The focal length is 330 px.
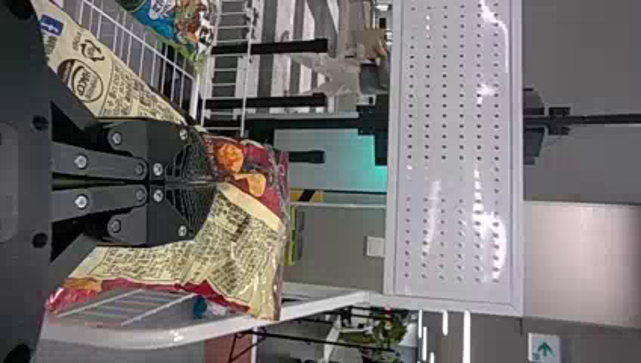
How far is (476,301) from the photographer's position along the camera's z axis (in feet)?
1.546

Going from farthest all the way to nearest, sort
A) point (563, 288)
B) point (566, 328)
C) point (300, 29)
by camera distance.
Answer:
point (300, 29)
point (566, 328)
point (563, 288)

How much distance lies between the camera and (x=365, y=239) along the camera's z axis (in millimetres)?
2101

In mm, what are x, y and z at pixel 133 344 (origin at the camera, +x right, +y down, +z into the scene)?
(-154, 132, 261)

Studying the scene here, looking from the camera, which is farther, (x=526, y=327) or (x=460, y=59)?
(x=526, y=327)

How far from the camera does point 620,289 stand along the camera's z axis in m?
1.819

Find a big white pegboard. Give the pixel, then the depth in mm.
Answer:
(454, 152), 507 mm

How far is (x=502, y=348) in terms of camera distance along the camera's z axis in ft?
9.125

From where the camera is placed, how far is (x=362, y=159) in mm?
2214

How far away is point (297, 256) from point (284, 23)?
280.5 cm

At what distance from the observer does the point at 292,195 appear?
7.533 ft

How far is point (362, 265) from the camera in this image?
82.32 inches

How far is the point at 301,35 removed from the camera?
434.4cm

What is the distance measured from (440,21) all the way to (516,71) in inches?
5.75

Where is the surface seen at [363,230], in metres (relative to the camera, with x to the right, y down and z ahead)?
(0.244, 0.324, 2.106)

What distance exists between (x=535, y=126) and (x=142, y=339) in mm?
1495

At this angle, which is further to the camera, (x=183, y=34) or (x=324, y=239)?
(x=324, y=239)

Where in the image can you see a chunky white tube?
[325, 306]

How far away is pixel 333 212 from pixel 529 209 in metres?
1.196
